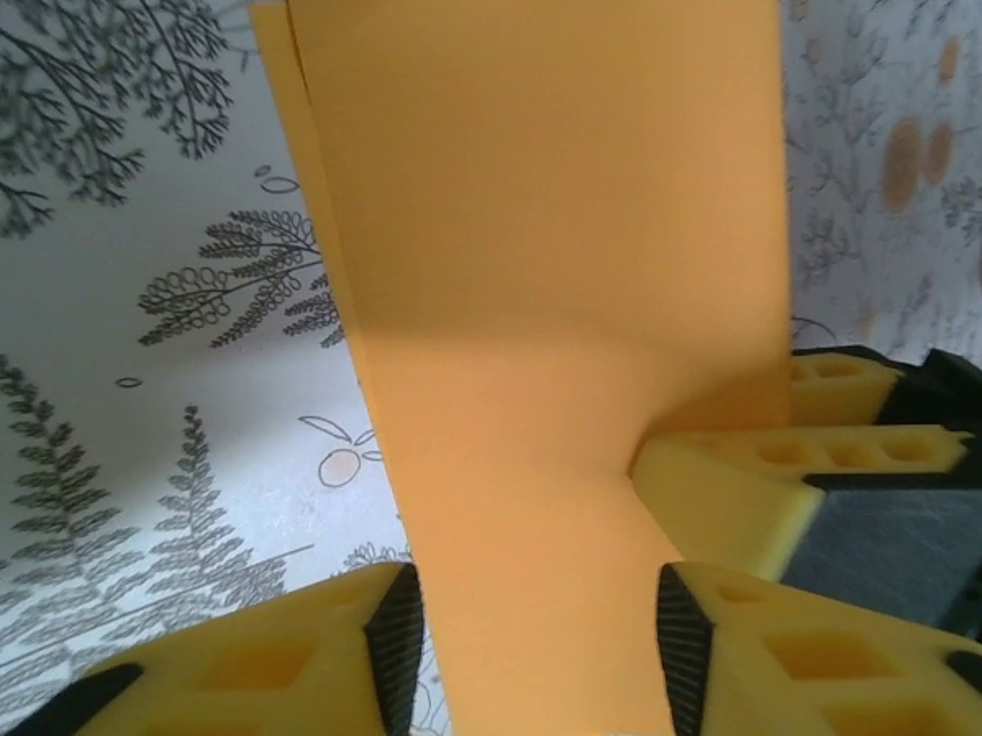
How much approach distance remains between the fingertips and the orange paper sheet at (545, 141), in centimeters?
5.3 centimetres
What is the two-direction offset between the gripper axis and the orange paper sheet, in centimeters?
0.1 centimetres right, 5.6 centimetres up
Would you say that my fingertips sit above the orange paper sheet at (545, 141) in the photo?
no
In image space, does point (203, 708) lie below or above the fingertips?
below
